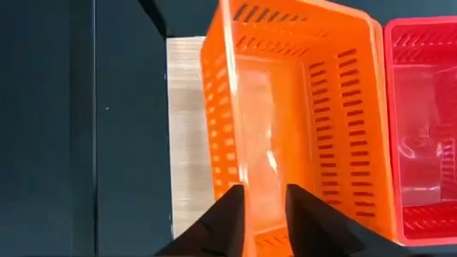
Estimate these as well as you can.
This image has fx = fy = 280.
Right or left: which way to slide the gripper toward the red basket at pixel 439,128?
right
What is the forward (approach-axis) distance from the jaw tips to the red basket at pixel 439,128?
15.9cm
